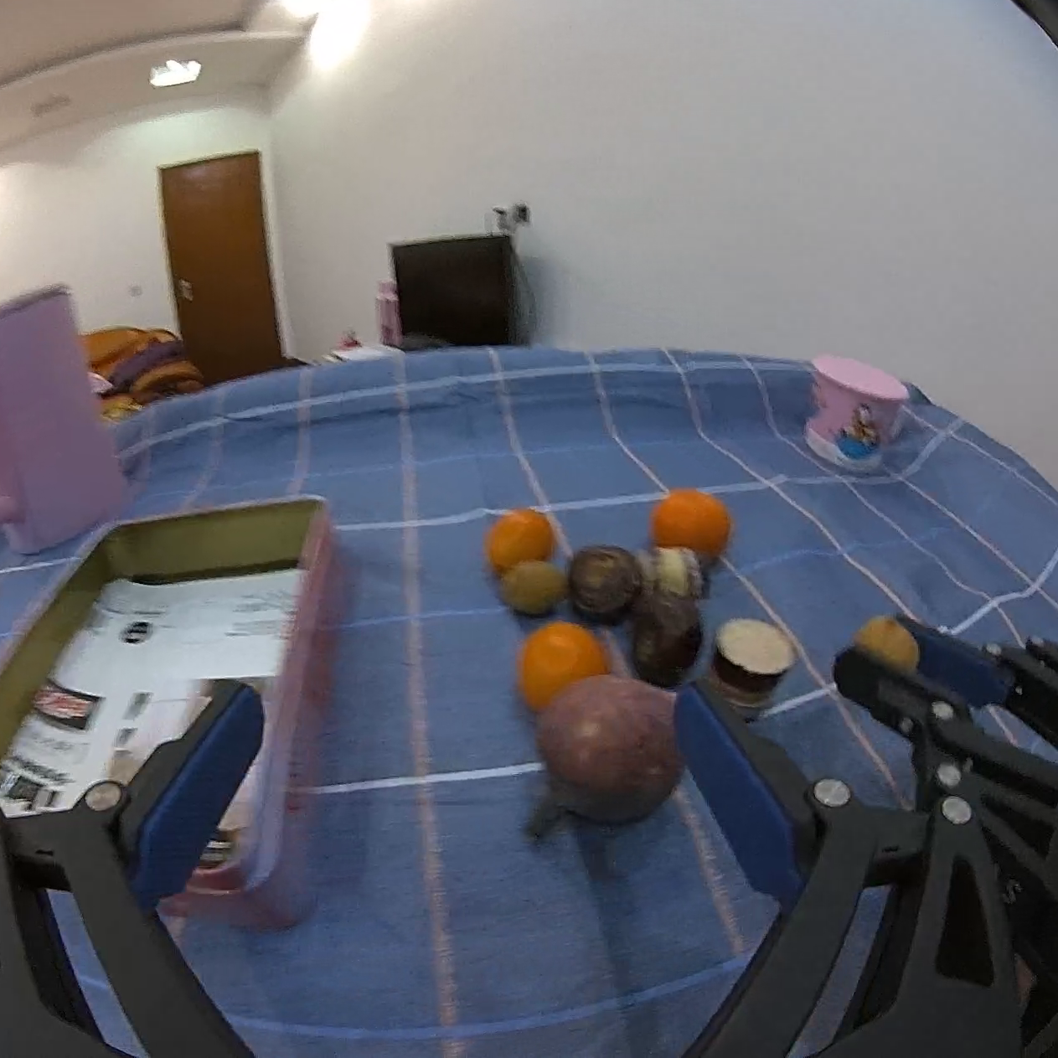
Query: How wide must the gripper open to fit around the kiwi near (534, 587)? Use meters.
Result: Approximately 0.031 meters.
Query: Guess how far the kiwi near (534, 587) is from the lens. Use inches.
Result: Approximately 9.3 inches.
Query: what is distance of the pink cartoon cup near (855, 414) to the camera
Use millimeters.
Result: Approximately 343 millimeters.
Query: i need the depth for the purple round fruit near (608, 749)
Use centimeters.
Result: Approximately 13.1 centimeters.
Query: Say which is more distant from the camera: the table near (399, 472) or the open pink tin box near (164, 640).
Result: The table.
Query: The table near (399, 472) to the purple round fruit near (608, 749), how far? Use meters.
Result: Approximately 0.292 meters.
